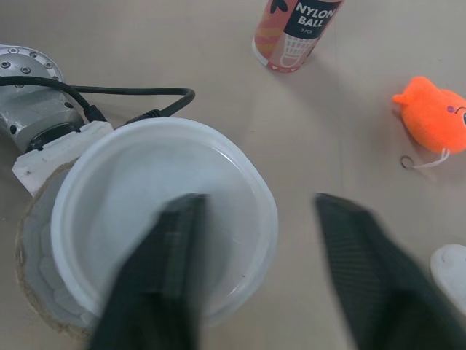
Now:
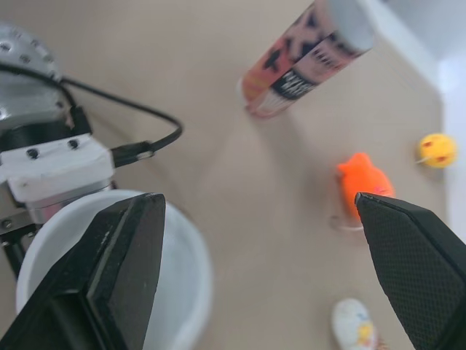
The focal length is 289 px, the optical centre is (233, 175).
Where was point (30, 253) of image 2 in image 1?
moved
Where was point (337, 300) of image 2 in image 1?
[435, 250]
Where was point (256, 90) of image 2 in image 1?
[271, 41]
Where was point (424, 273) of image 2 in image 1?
on the gripper
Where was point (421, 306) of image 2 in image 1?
on the gripper
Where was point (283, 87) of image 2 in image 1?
[298, 23]
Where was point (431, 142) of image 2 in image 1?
out of view
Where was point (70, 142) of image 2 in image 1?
[77, 130]
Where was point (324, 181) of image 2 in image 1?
[380, 120]
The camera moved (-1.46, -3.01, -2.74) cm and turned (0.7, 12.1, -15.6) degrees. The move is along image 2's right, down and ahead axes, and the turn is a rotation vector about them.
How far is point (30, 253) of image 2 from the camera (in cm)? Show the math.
Same point in image 1: it moved, so can't triangulate
Estimated depth ≈ 11.0 cm
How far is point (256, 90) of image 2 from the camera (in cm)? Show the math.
Same point in image 1: (271, 41)
Lens distortion: small
With the camera's turn undone = (271, 41) rotated by (-0.7, -12.1, 15.6) degrees = (244, 54)
Shift in y = 54 − 90 = -36 px
Pixels from centre = 54 − 175 = -121 px
Depth = (focal length × move down − pixels from centre × move ahead) ÷ shift = (289 × (-3.01) − (-121) × (-2.74)) ÷ (-36) = (-869.89 − 331.54) ÷ (-36) = -1201.43 ÷ (-36) = 33.4 cm
